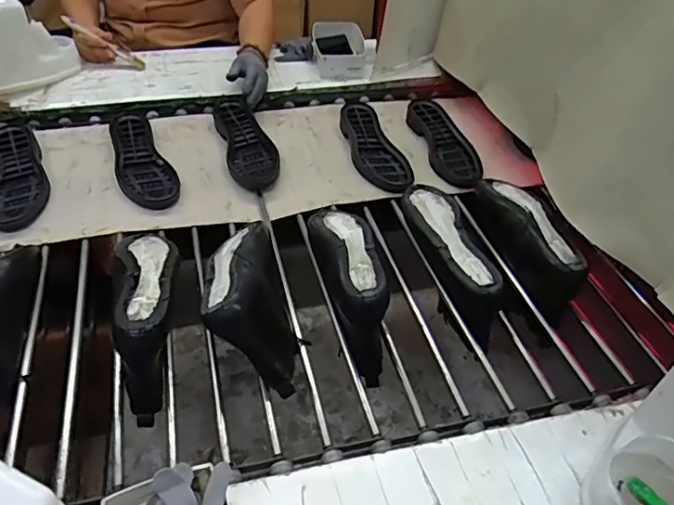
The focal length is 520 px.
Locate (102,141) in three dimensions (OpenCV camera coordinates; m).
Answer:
(-0.453, -0.214, 1.009)

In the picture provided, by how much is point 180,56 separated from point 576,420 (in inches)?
46.39

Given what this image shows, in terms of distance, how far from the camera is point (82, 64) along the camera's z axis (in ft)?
3.981

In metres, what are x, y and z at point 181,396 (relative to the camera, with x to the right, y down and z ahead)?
(-0.238, 0.220, 0.798)

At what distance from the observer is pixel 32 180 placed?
0.917 meters

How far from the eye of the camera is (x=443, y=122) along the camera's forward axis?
1.093 metres

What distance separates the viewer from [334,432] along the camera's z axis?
0.793 meters

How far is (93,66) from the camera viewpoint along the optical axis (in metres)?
1.215

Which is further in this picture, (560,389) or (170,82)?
(170,82)

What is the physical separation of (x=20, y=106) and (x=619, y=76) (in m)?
1.089

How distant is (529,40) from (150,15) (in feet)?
3.061

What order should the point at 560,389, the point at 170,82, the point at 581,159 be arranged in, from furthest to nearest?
the point at 170,82 > the point at 581,159 > the point at 560,389

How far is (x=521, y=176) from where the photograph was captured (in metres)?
1.012

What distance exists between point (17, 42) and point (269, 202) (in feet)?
2.092

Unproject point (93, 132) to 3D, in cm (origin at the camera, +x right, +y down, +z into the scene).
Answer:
(-48.3, -23.8, 103.6)

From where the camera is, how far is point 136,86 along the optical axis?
115.1cm

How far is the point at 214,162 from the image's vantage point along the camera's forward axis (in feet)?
3.294

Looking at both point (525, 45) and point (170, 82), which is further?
point (170, 82)

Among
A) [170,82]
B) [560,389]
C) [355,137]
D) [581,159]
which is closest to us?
[560,389]

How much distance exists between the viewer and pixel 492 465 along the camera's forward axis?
56.0 cm

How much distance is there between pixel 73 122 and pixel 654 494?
3.781 ft

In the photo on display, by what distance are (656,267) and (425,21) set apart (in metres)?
0.811
